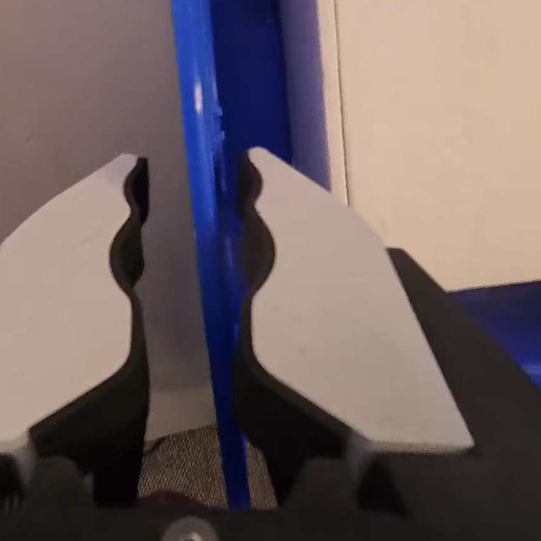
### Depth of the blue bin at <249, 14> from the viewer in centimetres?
17.4 cm

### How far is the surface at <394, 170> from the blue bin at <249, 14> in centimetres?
7.9 cm

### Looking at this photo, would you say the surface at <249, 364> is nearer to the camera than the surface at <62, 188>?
Yes

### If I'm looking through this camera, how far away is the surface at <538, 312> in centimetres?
20.1 cm

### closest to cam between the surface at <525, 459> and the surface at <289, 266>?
The surface at <525, 459>

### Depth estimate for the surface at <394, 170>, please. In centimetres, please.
15.3 cm

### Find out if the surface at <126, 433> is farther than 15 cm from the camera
No

